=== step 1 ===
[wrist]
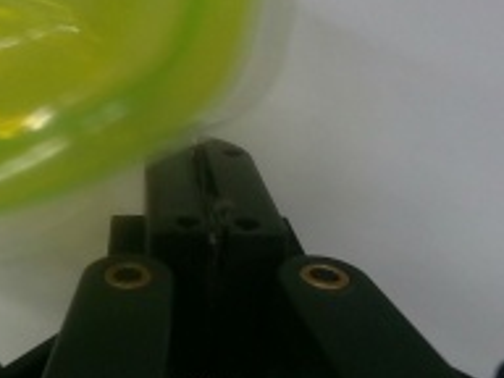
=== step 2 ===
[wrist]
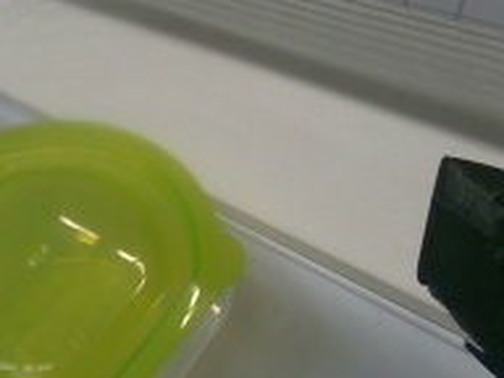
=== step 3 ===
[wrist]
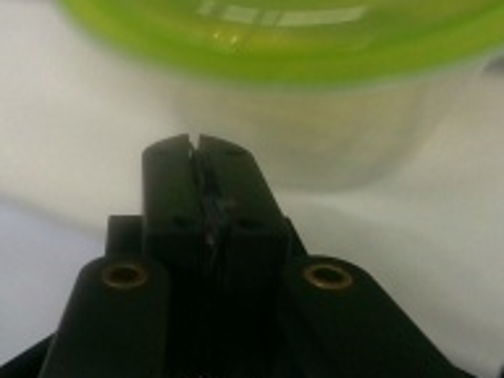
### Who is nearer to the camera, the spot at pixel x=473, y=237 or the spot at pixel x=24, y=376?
The spot at pixel x=24, y=376

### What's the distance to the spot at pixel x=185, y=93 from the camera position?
6.6 inches

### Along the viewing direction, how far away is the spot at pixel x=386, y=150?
6.1 inches

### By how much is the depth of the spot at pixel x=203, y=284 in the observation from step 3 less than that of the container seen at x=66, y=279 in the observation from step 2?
2.9 inches

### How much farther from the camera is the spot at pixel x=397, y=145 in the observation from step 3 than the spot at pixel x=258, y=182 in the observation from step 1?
2.5 inches

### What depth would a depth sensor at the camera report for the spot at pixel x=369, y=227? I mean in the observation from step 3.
5.7 inches

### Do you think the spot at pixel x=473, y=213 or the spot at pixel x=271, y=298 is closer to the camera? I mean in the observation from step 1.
The spot at pixel x=271, y=298

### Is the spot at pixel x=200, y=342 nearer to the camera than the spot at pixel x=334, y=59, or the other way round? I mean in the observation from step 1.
The spot at pixel x=200, y=342

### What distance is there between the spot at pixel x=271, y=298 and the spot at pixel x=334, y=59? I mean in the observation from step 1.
3.5 inches

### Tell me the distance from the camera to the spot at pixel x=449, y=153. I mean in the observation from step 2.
9.6 inches

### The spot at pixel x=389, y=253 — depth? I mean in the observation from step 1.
5.1 inches

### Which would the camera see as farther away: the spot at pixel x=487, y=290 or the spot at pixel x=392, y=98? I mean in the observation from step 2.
The spot at pixel x=392, y=98

